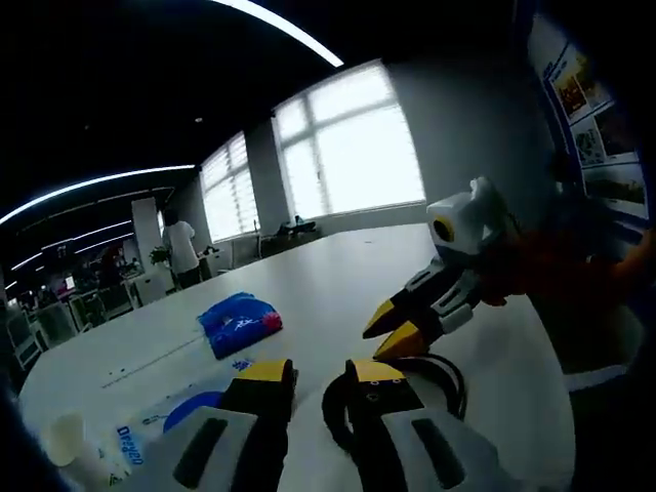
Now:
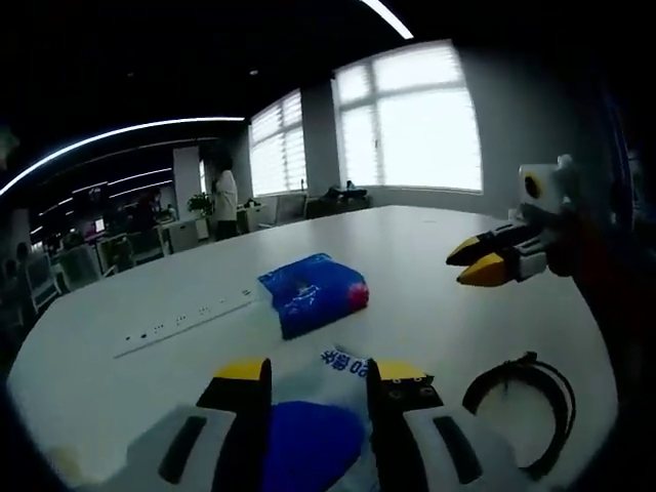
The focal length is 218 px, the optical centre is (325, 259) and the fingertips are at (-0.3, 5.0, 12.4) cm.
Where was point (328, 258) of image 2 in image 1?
[246, 296]
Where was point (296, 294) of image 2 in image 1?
[222, 326]
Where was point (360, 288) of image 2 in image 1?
[272, 315]
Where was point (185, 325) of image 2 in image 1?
[153, 358]
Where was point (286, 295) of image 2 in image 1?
[216, 327]
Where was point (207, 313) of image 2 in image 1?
[169, 347]
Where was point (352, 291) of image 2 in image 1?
[265, 318]
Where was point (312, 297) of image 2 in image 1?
[234, 327]
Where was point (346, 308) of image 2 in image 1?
[263, 331]
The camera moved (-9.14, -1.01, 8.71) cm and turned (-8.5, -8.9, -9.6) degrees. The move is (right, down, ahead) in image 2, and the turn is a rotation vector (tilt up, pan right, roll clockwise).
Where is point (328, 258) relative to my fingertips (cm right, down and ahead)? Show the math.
In image 1: (246, 296)
Lens distortion: too large to triangulate
Depth ≈ 30.8 cm
Right of the camera = (x - centre x) × depth / focal length = (328 - 325) × 30.8 / 218 = 0.4 cm
Down from the camera = (y - centre y) × depth / focal length = (258 - 259) × 30.8 / 218 = -0.1 cm
Offset = (right, down, depth) - fingertips = (0.4, -0.1, 30.8) - (-0.3, 5.0, 12.4) = (0.7, -5.1, 18.4) cm
Between the fingers? no
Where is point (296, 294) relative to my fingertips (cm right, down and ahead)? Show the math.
In image 1: (222, 326)
Lens distortion: too large to triangulate
Depth ≈ 26.5 cm
Right of the camera = (x - centre x) × depth / focal length = (296 - 325) × 26.5 / 218 = -3.5 cm
Down from the camera = (y - centre y) × depth / focal length = (294 - 259) × 26.5 / 218 = 4.3 cm
Offset = (right, down, depth) - fingertips = (-3.5, 4.3, 26.5) - (-0.3, 5.0, 12.4) = (-3.2, -0.7, 14.1) cm
Between the fingers? no
